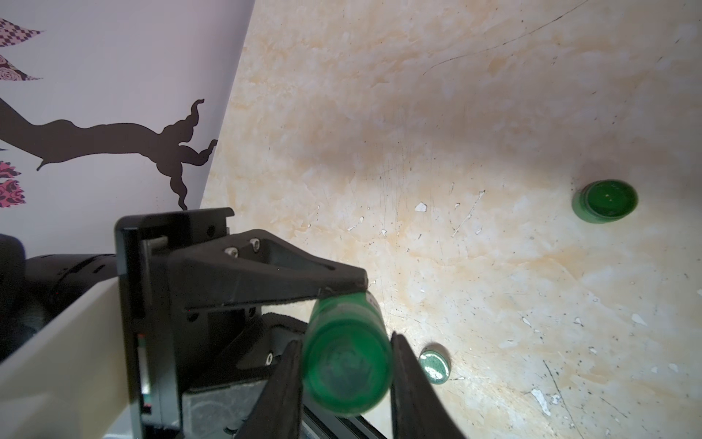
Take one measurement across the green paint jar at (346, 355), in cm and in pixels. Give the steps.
True size ≈ 3.0 cm
Edges: (302, 364), (390, 348)
Size in the image = sqrt((390 - 302)^2 + (364 - 348)^2) = 89 px
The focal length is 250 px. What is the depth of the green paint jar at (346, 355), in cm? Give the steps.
Depth = focal length * true size / size in the image = 250 * 3.0 / 89 = 8.4 cm
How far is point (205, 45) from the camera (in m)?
0.515
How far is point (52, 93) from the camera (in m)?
0.370
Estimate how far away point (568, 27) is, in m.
0.247
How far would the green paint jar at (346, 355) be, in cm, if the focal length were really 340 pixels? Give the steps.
Depth = focal length * true size / size in the image = 340 * 3.0 / 89 = 11.5 cm
